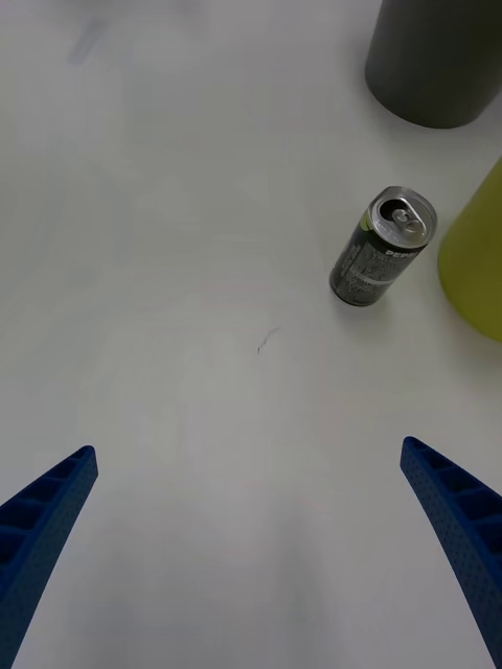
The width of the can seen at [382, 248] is 0.05 m.
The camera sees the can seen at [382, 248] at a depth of 0.29 m.
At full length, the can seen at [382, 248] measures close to 0.11 m.
